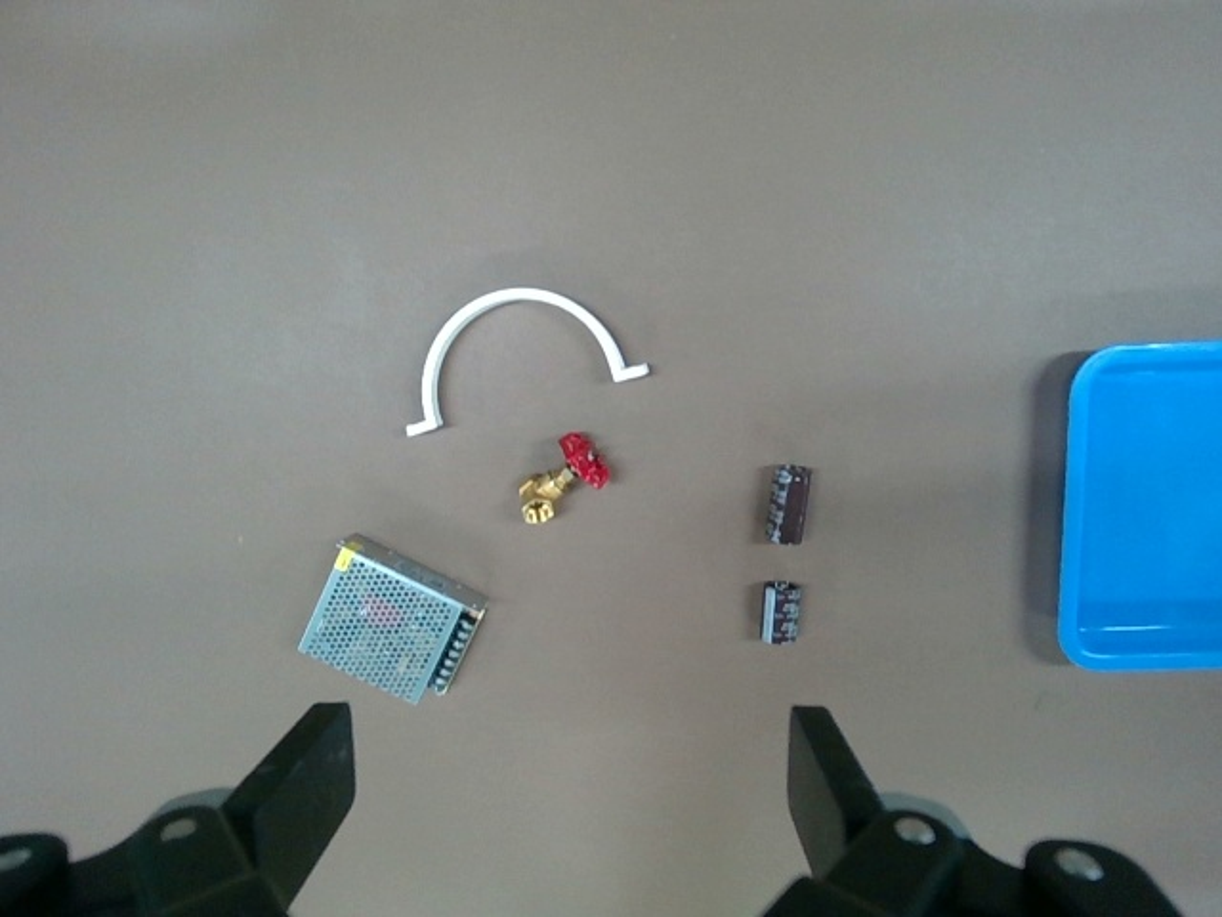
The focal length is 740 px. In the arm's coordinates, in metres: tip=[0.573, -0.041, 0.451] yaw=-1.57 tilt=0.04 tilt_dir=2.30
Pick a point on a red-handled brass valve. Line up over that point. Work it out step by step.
Red-handled brass valve: pixel (545, 488)
Spot straight below the gripper: (620, 479)
Gap right in the picture ≈ -0.060 m
Gap up in the picture ≈ -0.003 m
Picture right, in the arm's axes = (cos(yaw), sin(yaw)) = (cos(-1.57), sin(-1.57)) = (0.001, -1.000)
Picture up, in the arm's axes = (-sin(yaw), cos(yaw)) = (1.000, 0.001)
Move = gap right × picture right + gap up × picture up = -0.060 × (0.001, -1.000) + (-0.003) × (1.000, 0.001) = (-0.003, 0.060) m
Goal = tip + move = (0.573, -0.041) + (-0.003, 0.060) = (0.570, 0.019) m
Length of the move = √((-0.003)² + 0.060²) = 0.060 m
Lined up already (within 0.02 m)? 0.060 ≥ 0.02, so no
